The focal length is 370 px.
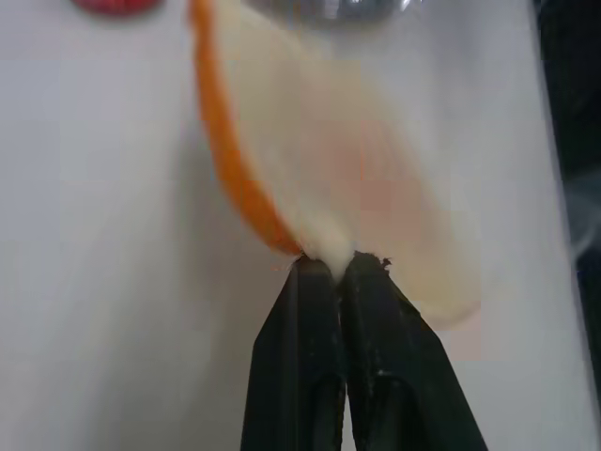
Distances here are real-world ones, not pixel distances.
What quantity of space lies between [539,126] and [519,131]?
0.020 metres

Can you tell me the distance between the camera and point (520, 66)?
0.291 meters

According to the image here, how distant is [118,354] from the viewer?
14.6cm

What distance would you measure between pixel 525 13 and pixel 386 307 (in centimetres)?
38.2

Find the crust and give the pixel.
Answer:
[236,169]

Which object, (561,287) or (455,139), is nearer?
(561,287)

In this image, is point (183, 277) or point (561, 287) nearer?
point (183, 277)

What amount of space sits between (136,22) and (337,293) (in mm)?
236

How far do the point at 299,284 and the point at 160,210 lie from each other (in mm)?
122

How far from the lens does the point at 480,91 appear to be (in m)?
0.265

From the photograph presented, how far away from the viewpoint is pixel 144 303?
0.511 ft

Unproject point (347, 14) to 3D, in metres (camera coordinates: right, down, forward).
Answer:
(0.034, -0.156, 0.271)

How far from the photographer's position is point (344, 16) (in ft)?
0.882

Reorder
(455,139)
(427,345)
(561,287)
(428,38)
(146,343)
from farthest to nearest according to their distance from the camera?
(428,38), (455,139), (561,287), (146,343), (427,345)

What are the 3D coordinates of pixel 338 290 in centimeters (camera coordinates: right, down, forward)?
(0.8, 1.4, 7.8)

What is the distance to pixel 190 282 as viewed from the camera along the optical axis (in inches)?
6.31

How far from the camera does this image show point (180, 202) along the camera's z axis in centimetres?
17.9

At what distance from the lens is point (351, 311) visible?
71 millimetres
